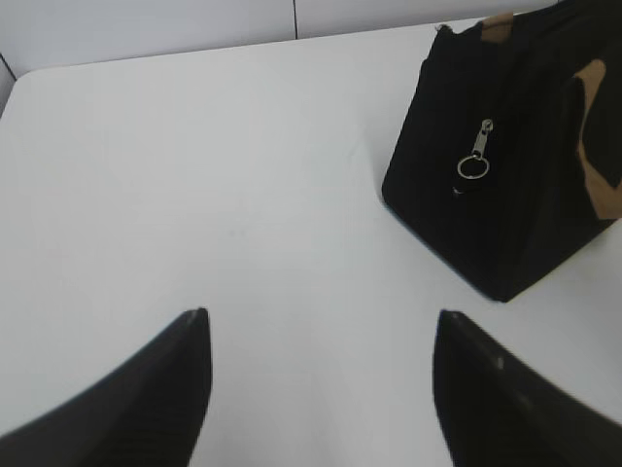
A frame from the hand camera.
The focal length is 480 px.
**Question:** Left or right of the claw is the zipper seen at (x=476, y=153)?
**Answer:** right

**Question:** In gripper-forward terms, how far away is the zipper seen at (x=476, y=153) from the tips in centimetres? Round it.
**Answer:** 27 centimetres

